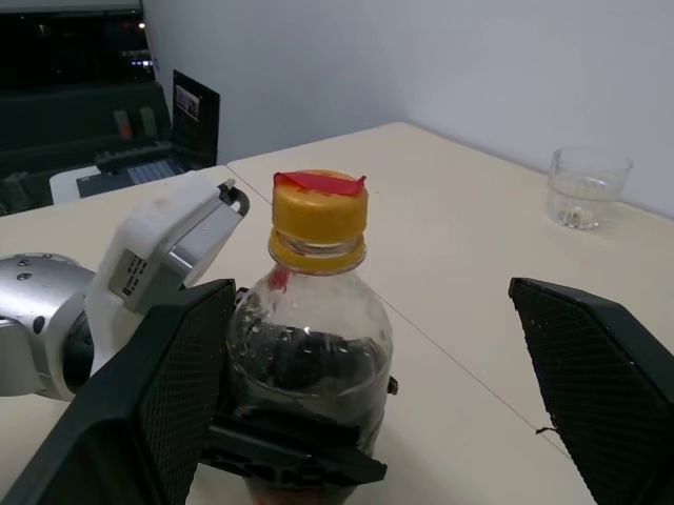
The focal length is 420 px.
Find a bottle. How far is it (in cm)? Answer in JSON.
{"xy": [310, 344], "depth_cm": 12.8}
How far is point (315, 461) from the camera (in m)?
0.130
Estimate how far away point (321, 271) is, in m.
0.121
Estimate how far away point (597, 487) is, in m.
0.071
